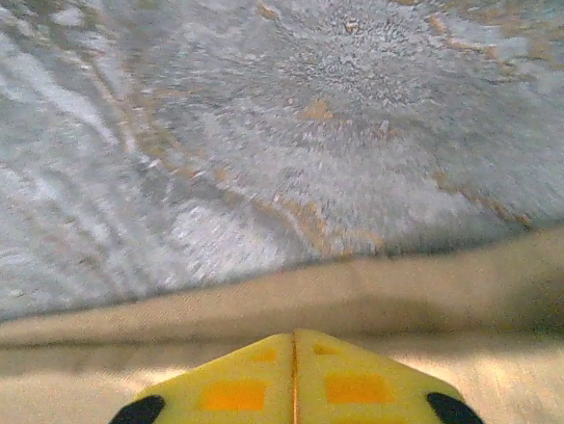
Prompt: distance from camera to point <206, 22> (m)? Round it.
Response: Roughly 0.15 m

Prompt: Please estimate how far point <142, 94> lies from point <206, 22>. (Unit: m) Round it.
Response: Roughly 0.04 m

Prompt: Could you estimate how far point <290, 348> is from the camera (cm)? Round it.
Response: Roughly 8 cm

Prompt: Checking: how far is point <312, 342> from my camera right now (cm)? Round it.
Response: Roughly 8 cm

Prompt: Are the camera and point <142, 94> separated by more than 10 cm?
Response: Yes

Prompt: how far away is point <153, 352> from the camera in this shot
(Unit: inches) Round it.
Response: Roughly 8 in

